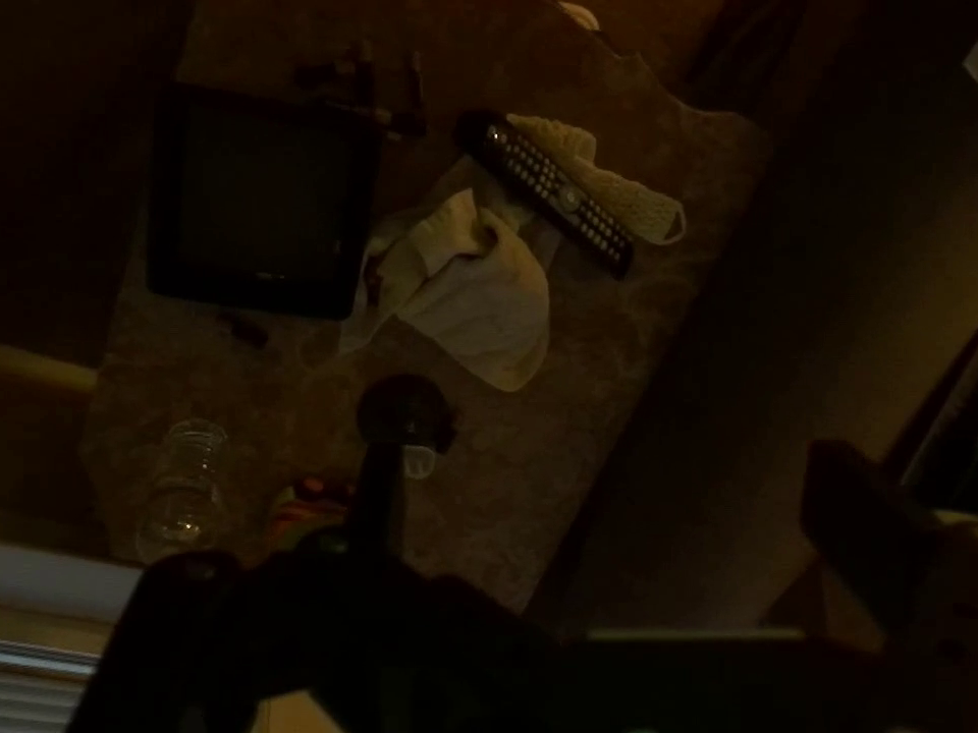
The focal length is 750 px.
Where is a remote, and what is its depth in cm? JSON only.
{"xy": [492, 141], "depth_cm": 63.2}
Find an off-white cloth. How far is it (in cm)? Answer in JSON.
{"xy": [451, 263], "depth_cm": 65.2}
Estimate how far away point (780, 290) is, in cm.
70.5
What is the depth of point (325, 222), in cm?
67.6
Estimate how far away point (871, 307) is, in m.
0.673
